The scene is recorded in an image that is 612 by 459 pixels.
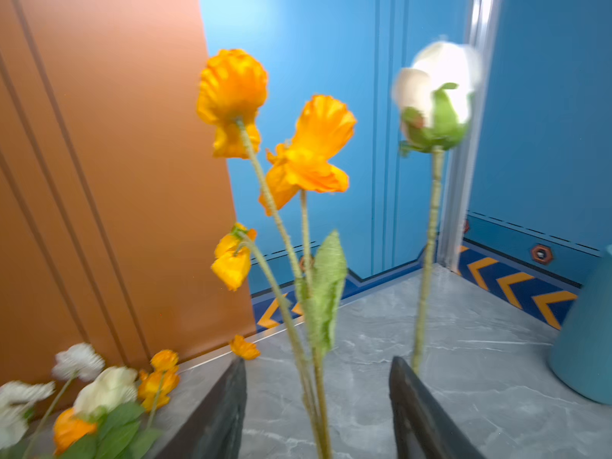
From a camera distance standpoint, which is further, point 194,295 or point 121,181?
point 194,295

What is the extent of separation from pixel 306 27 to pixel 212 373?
1.987ft

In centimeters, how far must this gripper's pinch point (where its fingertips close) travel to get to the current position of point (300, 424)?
37.4

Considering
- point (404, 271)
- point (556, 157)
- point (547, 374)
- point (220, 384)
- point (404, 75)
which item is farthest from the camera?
point (404, 271)

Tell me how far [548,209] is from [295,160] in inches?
25.91

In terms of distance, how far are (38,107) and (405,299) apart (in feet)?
2.362

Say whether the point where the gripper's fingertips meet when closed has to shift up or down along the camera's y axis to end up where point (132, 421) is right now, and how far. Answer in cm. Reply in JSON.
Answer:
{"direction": "down", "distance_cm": 19.1}

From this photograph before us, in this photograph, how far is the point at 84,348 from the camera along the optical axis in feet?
1.498

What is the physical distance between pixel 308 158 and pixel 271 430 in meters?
0.407

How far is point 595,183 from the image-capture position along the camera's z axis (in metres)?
0.450

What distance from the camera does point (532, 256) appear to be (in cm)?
57.2

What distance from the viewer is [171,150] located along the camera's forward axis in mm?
421

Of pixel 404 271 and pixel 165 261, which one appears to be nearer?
pixel 165 261

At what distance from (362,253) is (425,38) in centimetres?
47.6

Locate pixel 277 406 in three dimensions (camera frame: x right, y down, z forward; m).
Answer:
(-0.044, 0.267, 0.421)

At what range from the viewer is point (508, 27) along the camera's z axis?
20.65 inches

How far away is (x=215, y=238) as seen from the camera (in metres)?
0.493

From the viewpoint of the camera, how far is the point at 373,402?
41.0 centimetres

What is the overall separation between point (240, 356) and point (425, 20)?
74.6cm

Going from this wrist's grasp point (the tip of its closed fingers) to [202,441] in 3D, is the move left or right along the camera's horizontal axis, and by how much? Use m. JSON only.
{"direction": "left", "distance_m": 0.027}

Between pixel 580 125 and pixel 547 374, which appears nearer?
pixel 547 374

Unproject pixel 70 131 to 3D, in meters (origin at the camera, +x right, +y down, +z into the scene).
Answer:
(-0.321, -0.127, 0.366)

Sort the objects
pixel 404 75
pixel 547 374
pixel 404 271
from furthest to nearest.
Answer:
pixel 404 271 → pixel 547 374 → pixel 404 75

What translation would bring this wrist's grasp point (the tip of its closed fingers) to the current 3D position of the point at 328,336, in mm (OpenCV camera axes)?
(9, 6, 49)

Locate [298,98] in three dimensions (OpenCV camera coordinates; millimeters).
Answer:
(-12, -228, 476)

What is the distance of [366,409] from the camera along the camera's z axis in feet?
1.316

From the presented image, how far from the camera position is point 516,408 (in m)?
0.379
